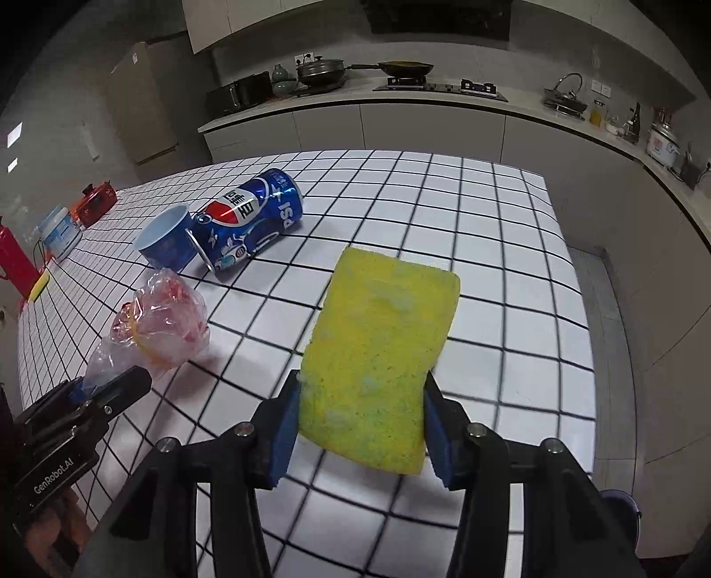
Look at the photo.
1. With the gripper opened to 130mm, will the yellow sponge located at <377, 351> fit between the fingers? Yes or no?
Yes.
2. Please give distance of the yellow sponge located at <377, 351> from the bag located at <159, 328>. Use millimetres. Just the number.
126
